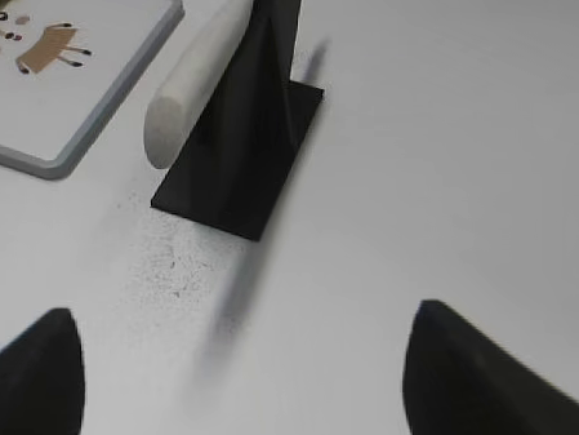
Input: From where this photo was taken, how far away is the knife stand at (241, 158)? Answer in a sentence.
Output: From the look of it, the knife stand at (241, 158) is 40.8 centimeters from the camera.
Input: Range to the point at (344, 400)? Answer in a sentence.
Output: From the lens, the point at (344, 400) is about 34.7 centimeters away.
Input: How much distance separates the camera from the point at (204, 247)? Answer in a sentence.
Output: The camera is separated from the point at (204, 247) by 39.8 centimeters.
Input: Please tell me whether the point at (388, 182) or the point at (436, 349) is farther from the camera. Answer in a sentence.
Output: As for the point at (388, 182) and the point at (436, 349), the farther away is the point at (388, 182).
Input: Range to the point at (333, 405)? Answer in a sentence.
Output: The range from the camera to the point at (333, 405) is 34.4 centimeters.
Input: Work out how far the point at (48, 94) is from the camera's viewpoint. Answer in a sentence.
Output: Relative to the camera, the point at (48, 94) sits at a depth of 45.8 centimeters.
Input: the depth at the point at (119, 407)? Answer in a sentence.
Output: The photo places the point at (119, 407) at a depth of 33.0 centimeters.
Input: The point at (436, 349) to the knife stand at (241, 158), how far? Answer in a sentence.
Output: As the crow flies, the point at (436, 349) to the knife stand at (241, 158) is 31.1 centimeters.
